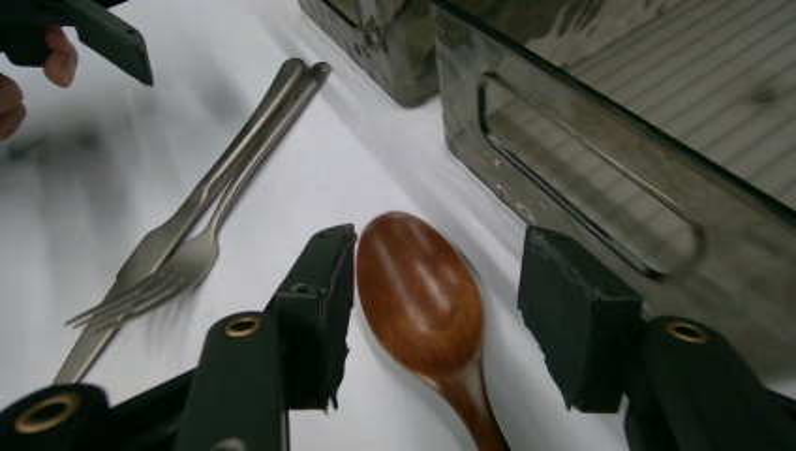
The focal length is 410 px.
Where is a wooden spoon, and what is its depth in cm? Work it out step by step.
Pixel: (415, 284)
Endpoints: (394, 356), (481, 313)
Span in the image = √((481 − 394)² + (356 − 313)²) = 97 px
True span ≈ 3.4 cm
Distance = focal length × true span / span in the image = 410 × 3.4 / 97 = 14.4 cm
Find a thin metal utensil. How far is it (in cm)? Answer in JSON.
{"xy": [186, 267], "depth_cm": 18.7}
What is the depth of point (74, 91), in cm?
29.7
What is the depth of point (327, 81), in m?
0.251
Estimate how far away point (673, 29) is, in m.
0.222
